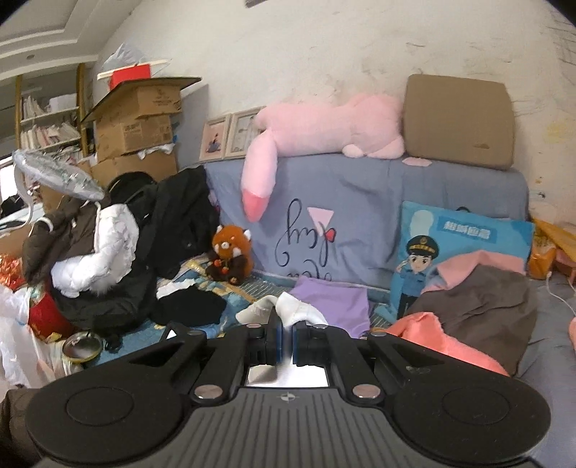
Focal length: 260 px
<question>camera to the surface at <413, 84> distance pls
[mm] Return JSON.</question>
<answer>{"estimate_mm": 709}</answer>
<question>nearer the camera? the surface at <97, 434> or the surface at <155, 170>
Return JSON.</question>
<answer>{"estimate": "surface at <97, 434>"}</answer>
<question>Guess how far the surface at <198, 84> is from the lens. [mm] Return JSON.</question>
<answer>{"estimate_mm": 1321}</answer>
